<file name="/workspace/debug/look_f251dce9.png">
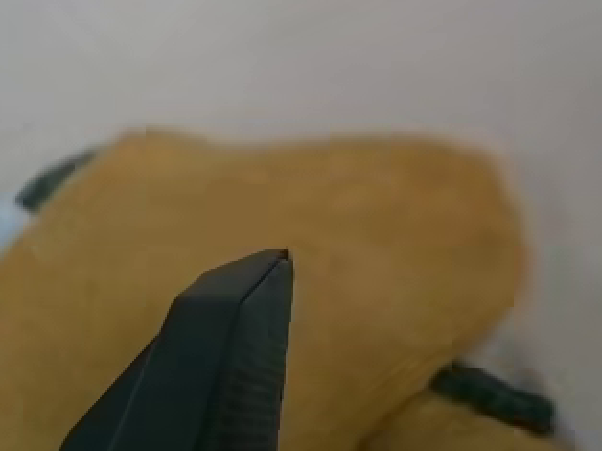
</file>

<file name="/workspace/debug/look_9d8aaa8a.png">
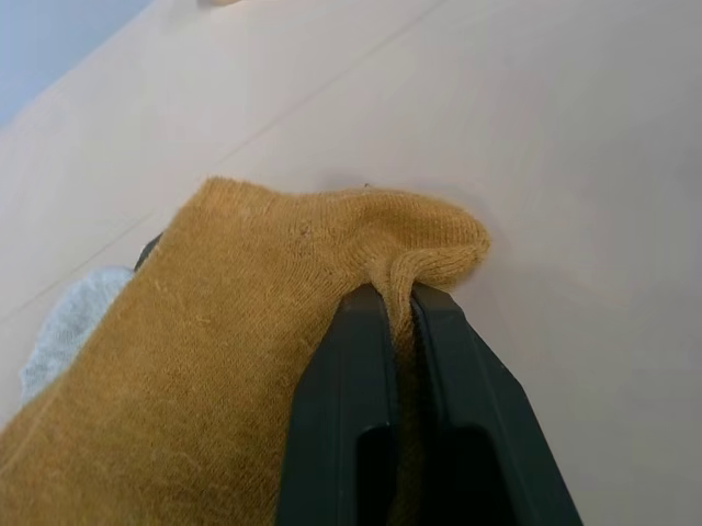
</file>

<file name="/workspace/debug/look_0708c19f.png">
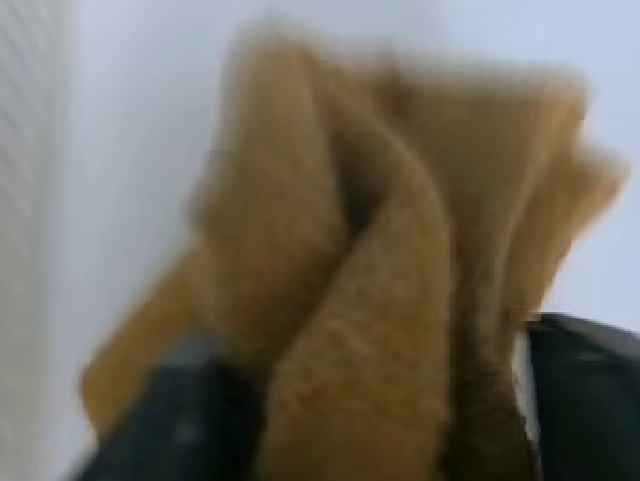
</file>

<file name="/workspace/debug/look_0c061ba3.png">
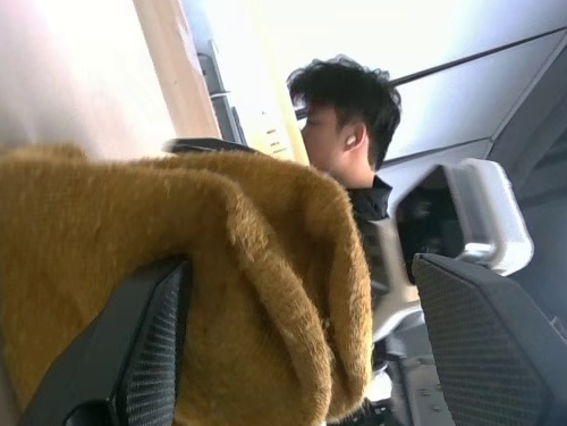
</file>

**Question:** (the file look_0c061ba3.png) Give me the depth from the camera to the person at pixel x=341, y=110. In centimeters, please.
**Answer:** 96 centimetres

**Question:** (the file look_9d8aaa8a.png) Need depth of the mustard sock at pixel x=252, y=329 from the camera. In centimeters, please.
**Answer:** 10 centimetres

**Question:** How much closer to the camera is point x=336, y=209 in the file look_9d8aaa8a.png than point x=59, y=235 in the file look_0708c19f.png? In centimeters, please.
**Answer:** 5 centimetres

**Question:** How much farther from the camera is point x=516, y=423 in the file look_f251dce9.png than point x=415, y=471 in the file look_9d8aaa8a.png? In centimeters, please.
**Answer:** 4 centimetres

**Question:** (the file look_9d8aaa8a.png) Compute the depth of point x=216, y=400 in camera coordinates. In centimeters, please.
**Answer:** 9 centimetres

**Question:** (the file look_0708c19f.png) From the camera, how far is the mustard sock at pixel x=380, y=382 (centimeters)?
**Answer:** 7 centimetres

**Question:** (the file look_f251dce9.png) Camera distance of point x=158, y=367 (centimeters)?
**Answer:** 7 centimetres

